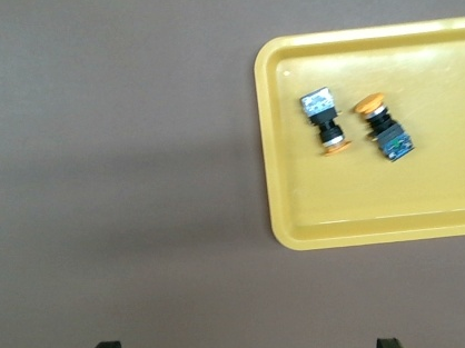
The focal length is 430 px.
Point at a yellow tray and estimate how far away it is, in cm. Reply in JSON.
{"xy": [457, 80], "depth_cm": 53.0}
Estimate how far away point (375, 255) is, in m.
0.586
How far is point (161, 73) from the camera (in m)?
0.531
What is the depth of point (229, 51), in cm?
52.4
